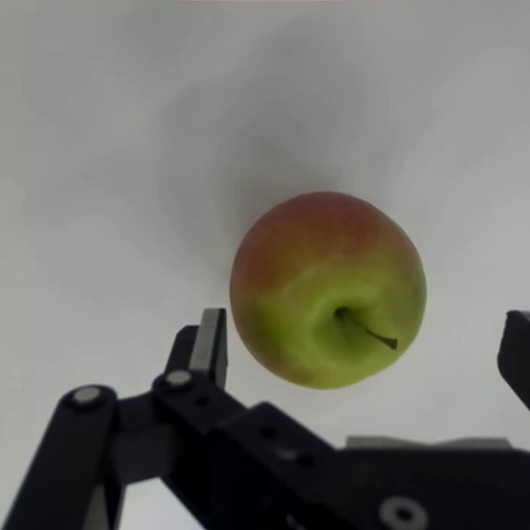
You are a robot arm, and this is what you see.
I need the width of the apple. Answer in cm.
6.3
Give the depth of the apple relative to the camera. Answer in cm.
14.7
